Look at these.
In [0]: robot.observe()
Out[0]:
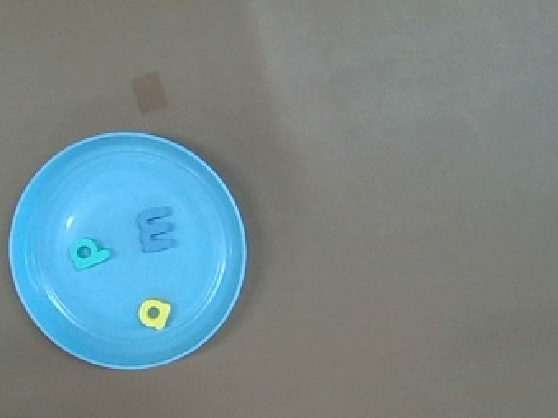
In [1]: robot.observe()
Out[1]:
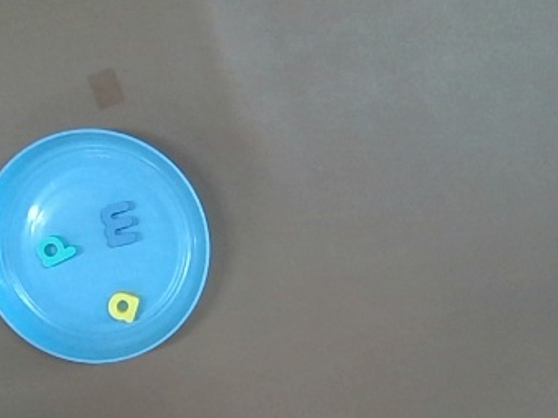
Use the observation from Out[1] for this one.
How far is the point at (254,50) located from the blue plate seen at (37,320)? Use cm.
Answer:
around 29.6 cm
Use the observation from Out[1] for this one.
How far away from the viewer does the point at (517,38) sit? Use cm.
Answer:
around 57.9 cm
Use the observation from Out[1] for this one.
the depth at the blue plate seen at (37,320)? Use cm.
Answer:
around 52.9 cm
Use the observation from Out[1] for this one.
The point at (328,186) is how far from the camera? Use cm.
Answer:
around 56.6 cm
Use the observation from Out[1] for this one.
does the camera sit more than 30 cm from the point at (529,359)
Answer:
yes
